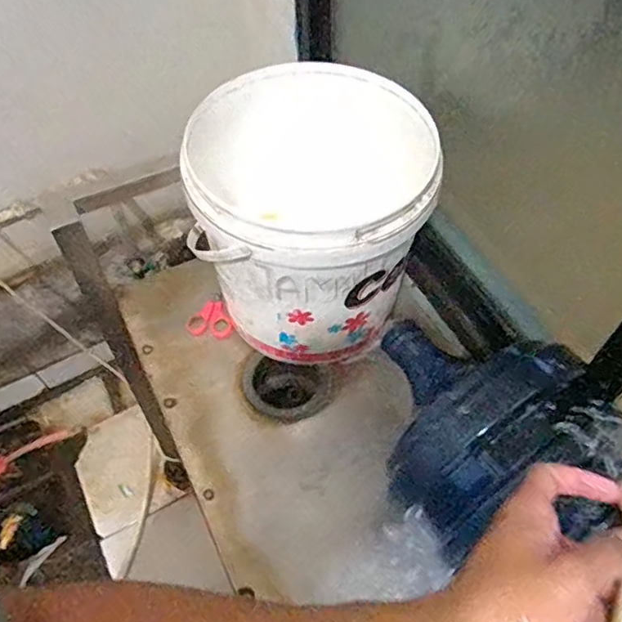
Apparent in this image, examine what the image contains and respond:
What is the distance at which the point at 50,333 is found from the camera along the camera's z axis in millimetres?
1415

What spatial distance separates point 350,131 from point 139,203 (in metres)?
0.701

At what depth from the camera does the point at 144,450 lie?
1474mm

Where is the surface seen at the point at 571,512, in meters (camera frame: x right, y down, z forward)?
(0.164, 0.127, 0.371)

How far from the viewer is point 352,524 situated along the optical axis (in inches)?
29.66

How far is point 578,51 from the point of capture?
516 millimetres

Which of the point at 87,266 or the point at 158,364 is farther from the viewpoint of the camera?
the point at 87,266

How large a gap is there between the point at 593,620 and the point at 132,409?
1368 millimetres

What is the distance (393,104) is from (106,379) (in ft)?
3.979

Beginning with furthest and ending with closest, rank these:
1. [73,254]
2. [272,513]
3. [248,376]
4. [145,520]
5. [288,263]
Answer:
[145,520] > [73,254] > [248,376] > [272,513] > [288,263]

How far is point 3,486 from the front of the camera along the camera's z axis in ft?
5.147

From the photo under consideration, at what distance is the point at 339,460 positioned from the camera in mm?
788

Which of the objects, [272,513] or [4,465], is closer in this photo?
[272,513]

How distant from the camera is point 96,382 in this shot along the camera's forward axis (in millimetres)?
1641

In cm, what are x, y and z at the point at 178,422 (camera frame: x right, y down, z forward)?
(-18.3, 15.3, 81.6)

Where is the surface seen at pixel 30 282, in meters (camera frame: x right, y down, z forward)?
(-0.629, -0.064, 1.323)

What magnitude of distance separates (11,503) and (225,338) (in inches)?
41.54

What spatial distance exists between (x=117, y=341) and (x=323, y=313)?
3.284 ft

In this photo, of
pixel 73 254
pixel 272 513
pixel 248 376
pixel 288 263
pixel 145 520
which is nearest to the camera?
pixel 288 263

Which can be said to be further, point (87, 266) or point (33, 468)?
point (33, 468)

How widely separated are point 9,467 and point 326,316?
1.245 meters

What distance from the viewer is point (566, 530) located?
36.7 centimetres

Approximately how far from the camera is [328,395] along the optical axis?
0.842m
